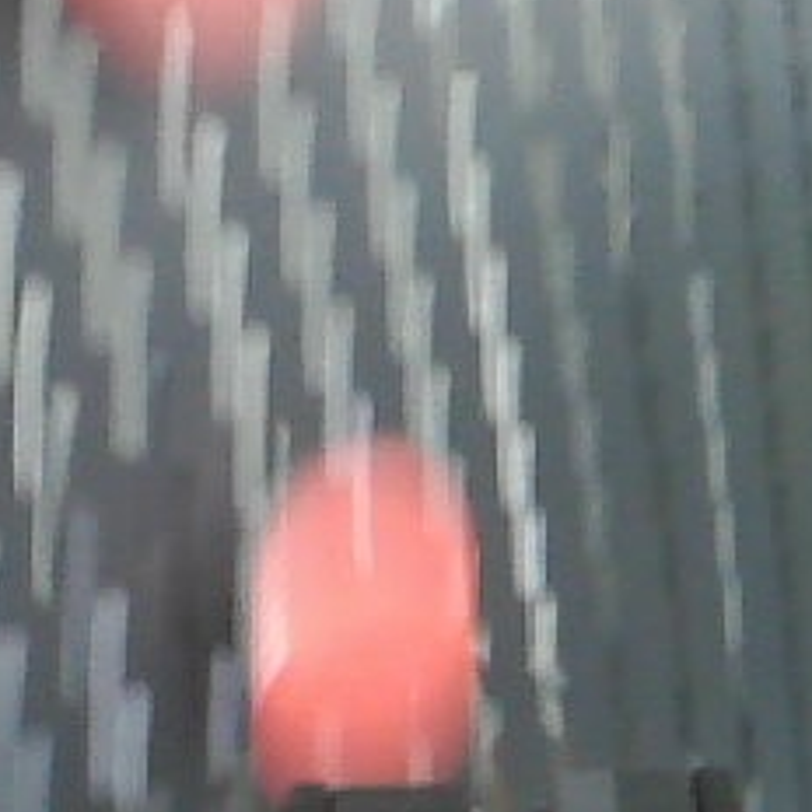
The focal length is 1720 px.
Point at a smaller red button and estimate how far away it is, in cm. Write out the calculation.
Location: (365, 610)
Opposite edges: (248, 621), (476, 612)
Span in pixels = sqrt((476 - 248)**2 + (621 - 612)**2) = 228 px
Real span ~ 3.4 cm
Depth = focal length * real span / span in pixels = 1720 * 3.4 / 228 = 25.6 cm
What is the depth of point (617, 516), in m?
0.312
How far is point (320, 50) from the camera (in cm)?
25.8
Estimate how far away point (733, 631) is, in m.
0.336
